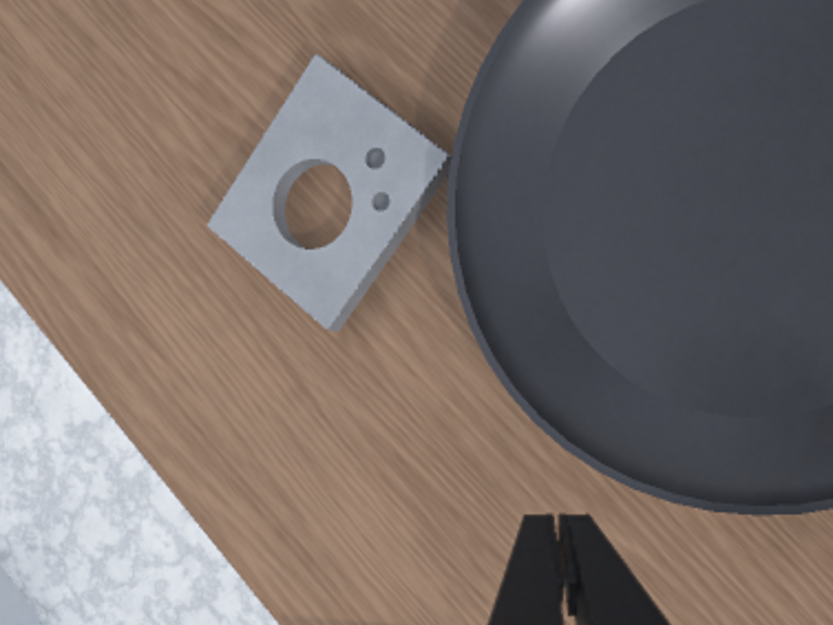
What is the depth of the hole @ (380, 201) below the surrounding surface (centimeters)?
0.5
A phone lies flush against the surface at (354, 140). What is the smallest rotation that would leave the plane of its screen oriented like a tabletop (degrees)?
0
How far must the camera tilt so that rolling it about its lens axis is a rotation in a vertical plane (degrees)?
67
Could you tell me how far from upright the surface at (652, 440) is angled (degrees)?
55
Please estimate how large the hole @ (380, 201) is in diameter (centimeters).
1.0
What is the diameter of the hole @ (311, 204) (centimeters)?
4.6
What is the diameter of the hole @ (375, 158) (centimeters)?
1.1
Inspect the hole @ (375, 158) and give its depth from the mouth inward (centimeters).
0.5
